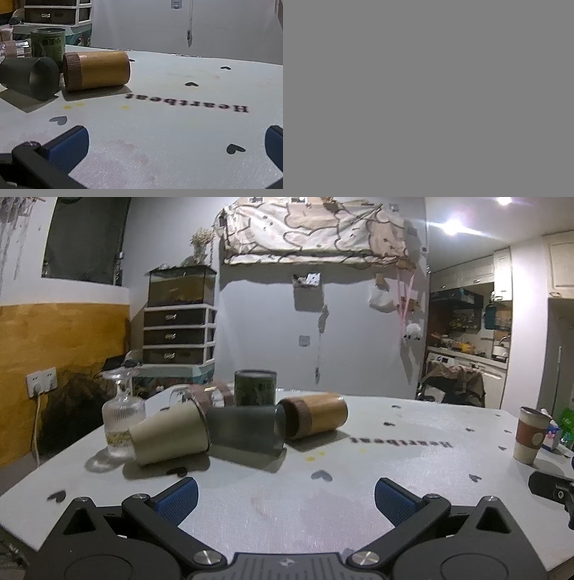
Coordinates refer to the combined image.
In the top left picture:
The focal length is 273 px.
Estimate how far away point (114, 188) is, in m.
0.243
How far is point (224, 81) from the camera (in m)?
0.592
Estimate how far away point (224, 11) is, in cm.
133.2
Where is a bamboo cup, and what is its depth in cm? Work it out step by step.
Pixel: (96, 75)
Edges: (95, 51), (97, 88)
Span in pixels = √((97 - 95)² + (88 - 51)²) = 37 px
Actual span ≈ 6.9 cm
Depth = focal length × actual span / span in pixels = 273 × 6.9 / 37 = 50.9 cm
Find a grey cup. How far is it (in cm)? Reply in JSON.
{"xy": [28, 77], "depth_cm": 38.3}
